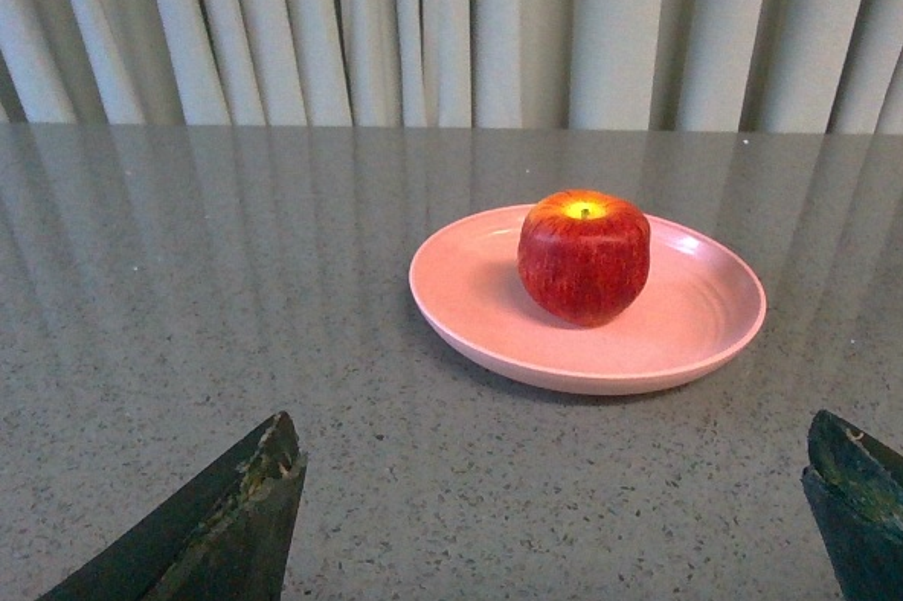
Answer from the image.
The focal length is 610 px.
Q1. Suppose the planner mirrors the frame horizontally. Which side, left or right, holds the plate seen at (699, 310)?
A1. left

Q2. Which half of the picture would contain the part of the plate seen at (699, 310), left or right, after a flip that keeps the left and right edges where they are?
A2. right

